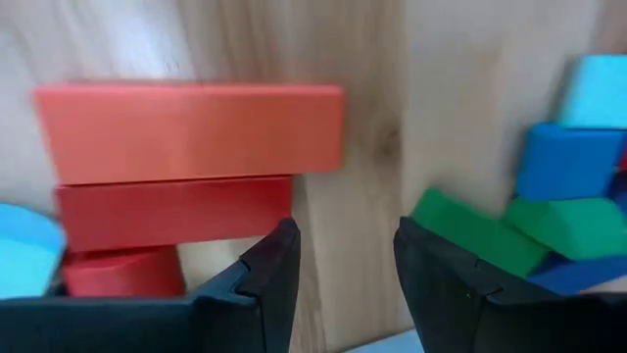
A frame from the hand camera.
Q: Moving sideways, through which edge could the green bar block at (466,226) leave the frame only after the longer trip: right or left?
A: Left.
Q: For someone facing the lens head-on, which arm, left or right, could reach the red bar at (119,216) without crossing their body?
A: Right.
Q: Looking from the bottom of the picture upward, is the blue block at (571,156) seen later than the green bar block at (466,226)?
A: Yes.
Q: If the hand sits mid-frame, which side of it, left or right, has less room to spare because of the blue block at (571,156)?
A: Right.
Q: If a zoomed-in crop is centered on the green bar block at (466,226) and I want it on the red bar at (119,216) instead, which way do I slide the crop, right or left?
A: Left.
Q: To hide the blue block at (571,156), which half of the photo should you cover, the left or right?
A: Right.
